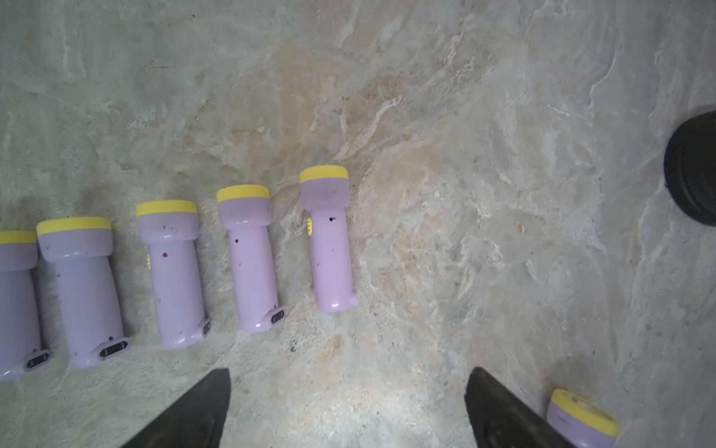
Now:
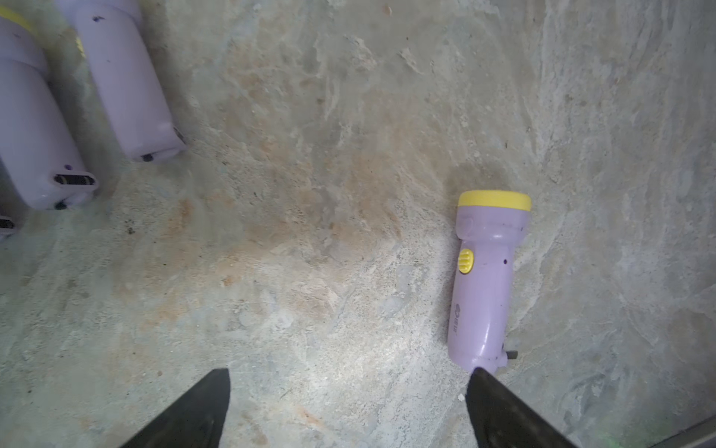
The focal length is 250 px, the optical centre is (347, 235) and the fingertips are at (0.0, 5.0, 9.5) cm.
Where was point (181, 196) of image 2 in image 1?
[337, 331]
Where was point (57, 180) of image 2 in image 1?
[272, 320]
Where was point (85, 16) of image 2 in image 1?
[323, 216]
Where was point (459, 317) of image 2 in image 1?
out of view
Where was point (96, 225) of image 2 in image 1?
[268, 338]
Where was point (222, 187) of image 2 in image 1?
[369, 333]
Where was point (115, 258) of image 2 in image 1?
[275, 367]
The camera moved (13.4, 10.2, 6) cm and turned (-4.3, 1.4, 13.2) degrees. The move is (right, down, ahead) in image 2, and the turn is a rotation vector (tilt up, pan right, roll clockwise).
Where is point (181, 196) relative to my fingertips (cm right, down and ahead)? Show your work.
Match in image 1: (337, 331)
Lens distortion: small
Without the rotation = (337, 331) rotated by (4.3, -1.4, -13.2) degrees = (351, 311)
Parallax in x = 351 - 181 = 170 px
Pixels from centre = 351 - 347 = 4 px
Depth = (focal length * move right - pixels from centre * move ahead) / parallax = (250 * 13.4 - 4 * 6) / 170 = (3350 - 24) / 170 = 3326 / 170 = 19.6 cm
Right of the camera: about -13.0 cm
Down from the camera: about -2.9 cm
Offset = (right, down, depth) - fingertips = (-13.0, -2.9, 19.6) - (0.0, 5.0, 9.5) = (-13.0, -7.9, 10.1) cm
Between the fingers? no
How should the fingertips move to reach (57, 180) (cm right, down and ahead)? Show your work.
Match in image 1: (272, 320)
Lens distortion: small
Without the rotation = (272, 320) rotated by (4.3, -1.4, -13.2) degrees = (286, 315)
Parallax in x = 286 - 57 = 229 px
Pixels from centre = 286 - 347 = -61 px
Depth = (focal length * move right - pixels from centre * move ahead) / parallax = (250 * 13.4 - (-61) * 6) / 229 = (3350 - (-366)) / 229 = 3716 / 229 = 16.2 cm
Right of the camera: about -18.8 cm
Down from the camera: about -3.4 cm
Offset = (right, down, depth) - fingertips = (-18.8, -3.4, 16.2) - (0.0, 5.0, 9.5) = (-18.8, -8.4, 6.7) cm
Between the fingers? no
